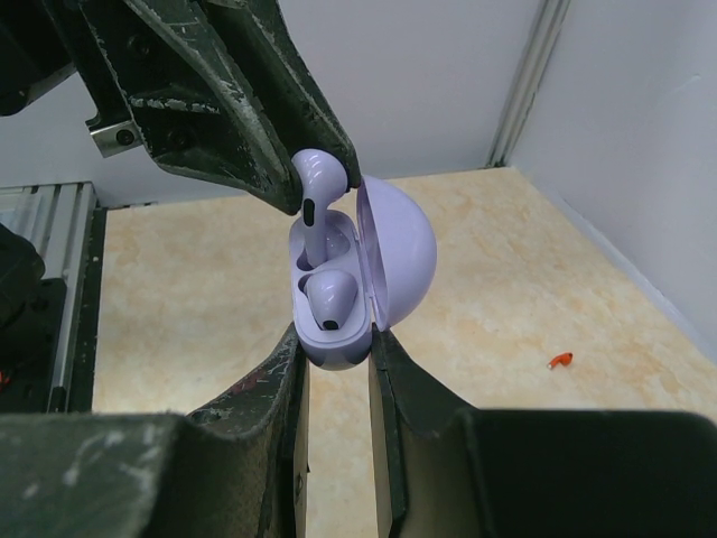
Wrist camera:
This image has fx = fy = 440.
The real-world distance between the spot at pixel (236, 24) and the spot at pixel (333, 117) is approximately 4.3 centimeters.
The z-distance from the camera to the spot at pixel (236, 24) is 12.6 centimeters.
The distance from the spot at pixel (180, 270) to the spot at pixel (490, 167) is 62.9 centimeters.
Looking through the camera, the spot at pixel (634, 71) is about 60.6 centimeters away.
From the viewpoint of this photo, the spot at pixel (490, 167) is 88.9 centimeters away.
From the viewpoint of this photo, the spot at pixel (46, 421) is 3.3 centimeters away.
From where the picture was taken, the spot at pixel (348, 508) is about 38.4 centimeters away.
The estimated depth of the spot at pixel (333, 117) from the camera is 11.8 centimeters.
